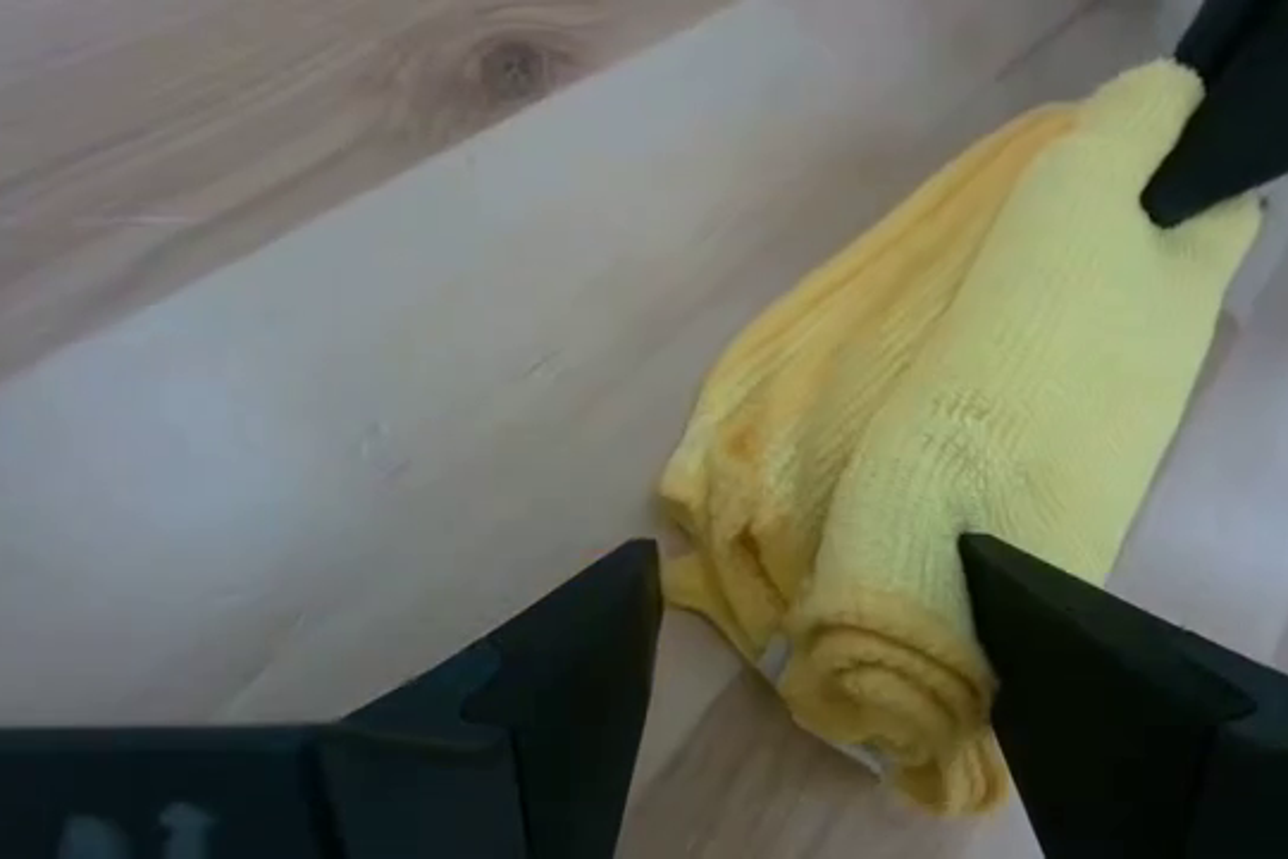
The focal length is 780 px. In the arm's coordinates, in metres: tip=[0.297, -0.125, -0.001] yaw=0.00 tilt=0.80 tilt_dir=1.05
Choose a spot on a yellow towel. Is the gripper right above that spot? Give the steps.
Yellow towel: pixel (986, 454)
Spot straight below the gripper: (800, 572)
Gap right in the image ≈ 0.025 m
Gap up in the image ≈ 0.018 m
Image right, in the arm's axes = (cos(yaw), sin(yaw)) = (cos(0.00), sin(0.00)) = (1.000, 0.000)
Image up, in the arm's axes = (-sin(yaw), cos(yaw)) = (0.000, 1.000)
Move = gap right × image right + gap up × image up = 0.025 × (1.000, 0.000) + 0.018 × (0.000, 1.000) = (0.025, 0.018) m
Target = tip + move = (0.297, -0.125) + (0.025, 0.018) = (0.322, -0.107) m
Length of the move = √(0.025² + 0.018²) = 0.031 m
Lined up (within 0.02 m)? 0.031 ≥ 0.02, so no
